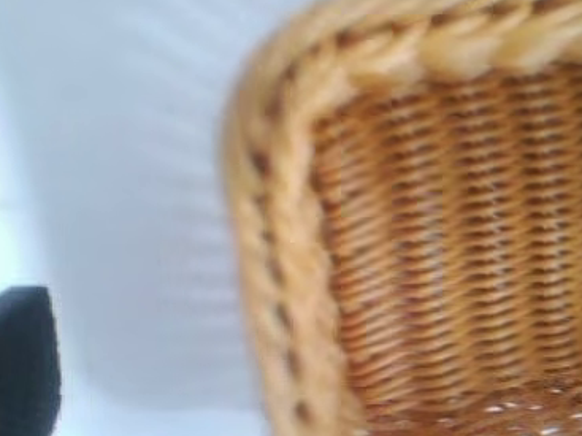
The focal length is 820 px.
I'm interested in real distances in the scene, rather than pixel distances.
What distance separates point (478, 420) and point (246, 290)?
135 mm

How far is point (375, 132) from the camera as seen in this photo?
255mm

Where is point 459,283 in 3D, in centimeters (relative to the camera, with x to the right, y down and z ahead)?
(5.6, 2.2, 27.2)

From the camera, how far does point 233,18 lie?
0.830 feet

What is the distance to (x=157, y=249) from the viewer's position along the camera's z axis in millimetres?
274

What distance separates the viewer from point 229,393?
29.5 centimetres

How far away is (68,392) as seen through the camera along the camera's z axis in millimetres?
286

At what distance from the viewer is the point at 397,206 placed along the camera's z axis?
10.31 inches

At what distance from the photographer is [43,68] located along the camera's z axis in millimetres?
250

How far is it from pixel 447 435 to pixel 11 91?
7.17 inches

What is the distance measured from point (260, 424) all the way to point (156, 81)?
128 mm

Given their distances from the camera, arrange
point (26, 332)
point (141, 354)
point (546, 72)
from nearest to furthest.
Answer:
point (26, 332)
point (546, 72)
point (141, 354)

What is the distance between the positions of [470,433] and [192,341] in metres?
0.102

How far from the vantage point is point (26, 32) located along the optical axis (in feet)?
0.805

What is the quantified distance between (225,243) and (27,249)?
0.062 meters

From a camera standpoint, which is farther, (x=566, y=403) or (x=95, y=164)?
(x=566, y=403)

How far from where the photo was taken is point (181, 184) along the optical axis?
0.880ft

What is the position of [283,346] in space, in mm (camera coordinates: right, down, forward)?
(-2, 30, 194)

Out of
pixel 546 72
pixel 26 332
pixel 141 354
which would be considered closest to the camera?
pixel 26 332

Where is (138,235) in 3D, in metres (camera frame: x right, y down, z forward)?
(-0.049, 0.005, 0.272)

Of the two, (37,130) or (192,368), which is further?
(192,368)

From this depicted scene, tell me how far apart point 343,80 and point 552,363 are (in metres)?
0.153

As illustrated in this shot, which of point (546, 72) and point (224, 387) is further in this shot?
point (224, 387)
